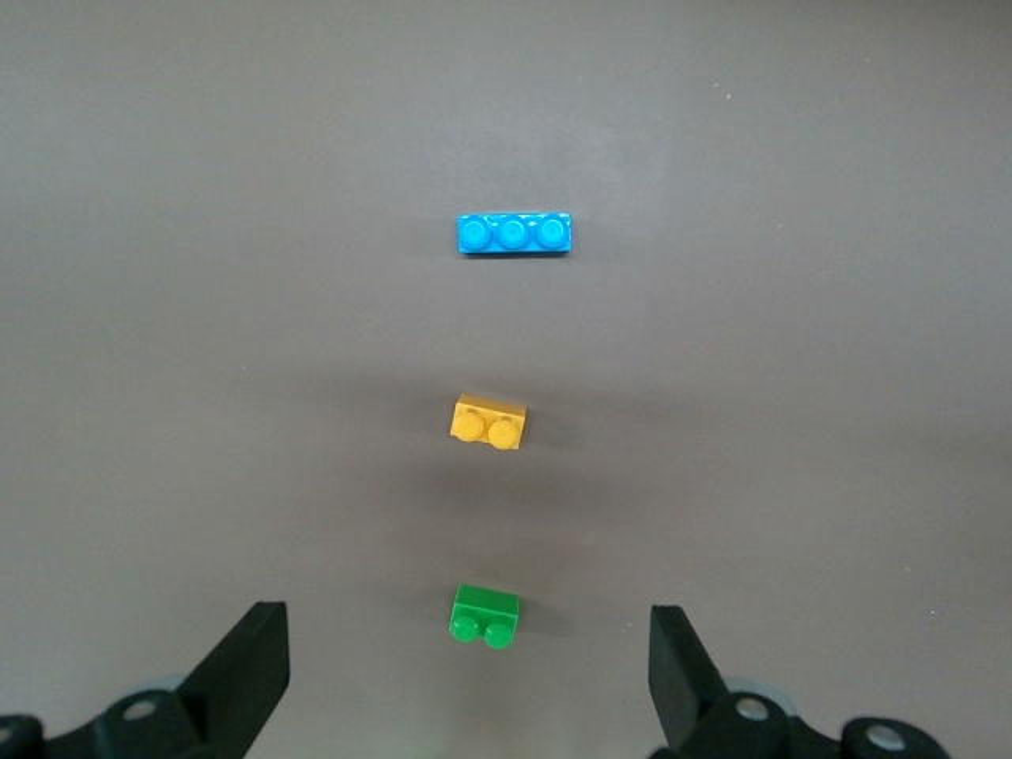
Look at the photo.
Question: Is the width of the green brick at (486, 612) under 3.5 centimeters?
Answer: nope

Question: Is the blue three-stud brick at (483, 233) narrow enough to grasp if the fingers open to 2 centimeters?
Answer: nope

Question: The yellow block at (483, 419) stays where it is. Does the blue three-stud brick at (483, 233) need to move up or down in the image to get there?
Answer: down

